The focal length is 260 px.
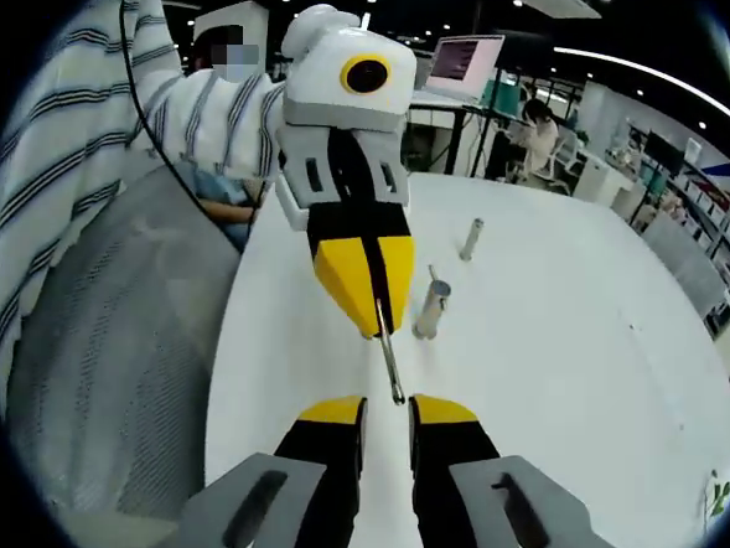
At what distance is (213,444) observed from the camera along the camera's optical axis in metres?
0.16

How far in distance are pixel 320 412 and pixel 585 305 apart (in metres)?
0.40

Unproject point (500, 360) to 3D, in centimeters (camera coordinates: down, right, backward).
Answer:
(8.7, 13.6, -23.1)

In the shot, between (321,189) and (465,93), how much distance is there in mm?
698

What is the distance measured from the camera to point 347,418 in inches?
3.32

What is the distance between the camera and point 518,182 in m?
2.00

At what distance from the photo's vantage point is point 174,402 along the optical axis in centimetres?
17.0

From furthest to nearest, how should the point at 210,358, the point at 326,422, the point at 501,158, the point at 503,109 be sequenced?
the point at 501,158 → the point at 503,109 → the point at 210,358 → the point at 326,422

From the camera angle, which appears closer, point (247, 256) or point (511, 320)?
point (511, 320)

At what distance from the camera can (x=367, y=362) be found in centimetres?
22.8

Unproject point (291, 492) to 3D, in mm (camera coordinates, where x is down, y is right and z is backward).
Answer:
(51, -18, -44)

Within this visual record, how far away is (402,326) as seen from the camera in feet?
0.85

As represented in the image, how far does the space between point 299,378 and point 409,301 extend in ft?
0.47

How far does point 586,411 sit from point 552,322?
0.410 ft

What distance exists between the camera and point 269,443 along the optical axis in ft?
0.55

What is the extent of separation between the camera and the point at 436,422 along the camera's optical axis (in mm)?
79

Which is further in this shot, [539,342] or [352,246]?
[539,342]

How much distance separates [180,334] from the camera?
0.21m

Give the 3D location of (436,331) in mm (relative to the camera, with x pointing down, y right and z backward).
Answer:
(57, 70, -248)

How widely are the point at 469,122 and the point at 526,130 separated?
1.709ft

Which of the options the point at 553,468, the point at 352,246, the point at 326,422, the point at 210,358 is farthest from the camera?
the point at 210,358

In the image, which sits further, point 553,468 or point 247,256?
point 247,256

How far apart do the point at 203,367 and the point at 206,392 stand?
0.086 ft
